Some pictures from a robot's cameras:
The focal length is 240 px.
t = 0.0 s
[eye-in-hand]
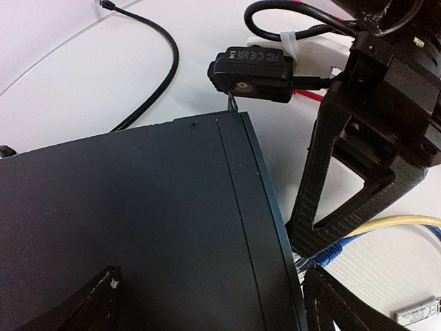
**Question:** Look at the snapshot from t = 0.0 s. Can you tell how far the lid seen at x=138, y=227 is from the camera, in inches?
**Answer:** 4.3

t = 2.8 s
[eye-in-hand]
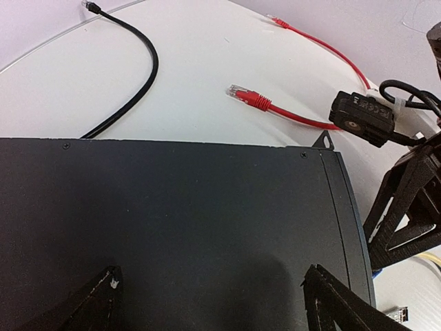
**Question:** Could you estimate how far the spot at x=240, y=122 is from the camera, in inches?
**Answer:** 8.5

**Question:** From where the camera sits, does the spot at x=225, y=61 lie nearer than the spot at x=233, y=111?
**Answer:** no

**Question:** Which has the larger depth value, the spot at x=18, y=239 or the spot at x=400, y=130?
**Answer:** spot at x=400, y=130

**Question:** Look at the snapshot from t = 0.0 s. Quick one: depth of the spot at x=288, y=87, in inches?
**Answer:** 5.1

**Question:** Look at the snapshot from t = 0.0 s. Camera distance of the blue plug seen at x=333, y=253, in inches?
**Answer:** 4.9

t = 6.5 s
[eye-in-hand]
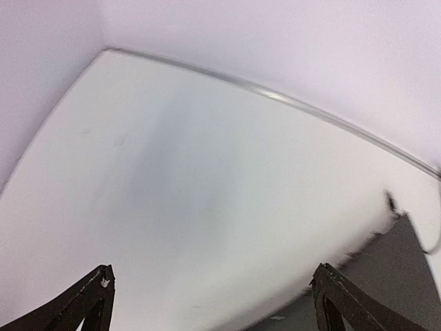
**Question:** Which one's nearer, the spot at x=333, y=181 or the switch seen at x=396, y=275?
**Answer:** switch seen at x=396, y=275

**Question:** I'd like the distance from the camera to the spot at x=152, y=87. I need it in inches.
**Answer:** 16.5

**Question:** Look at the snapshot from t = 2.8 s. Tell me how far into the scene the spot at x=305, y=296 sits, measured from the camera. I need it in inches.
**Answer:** 3.6

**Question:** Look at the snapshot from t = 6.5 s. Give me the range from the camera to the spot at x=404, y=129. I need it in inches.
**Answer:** 17.1

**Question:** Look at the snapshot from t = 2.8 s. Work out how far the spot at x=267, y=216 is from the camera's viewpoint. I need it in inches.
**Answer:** 4.9

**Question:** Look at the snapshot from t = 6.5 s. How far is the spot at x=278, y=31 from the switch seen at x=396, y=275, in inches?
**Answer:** 17.6

